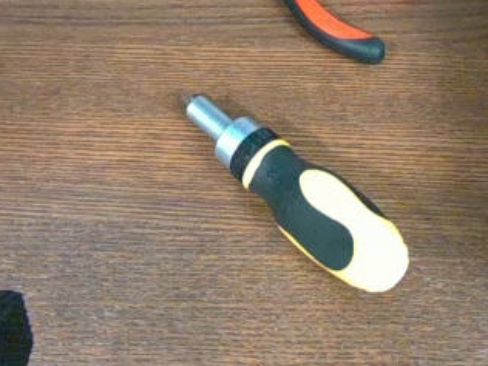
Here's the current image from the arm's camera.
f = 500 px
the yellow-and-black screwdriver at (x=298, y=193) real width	1.0 inches
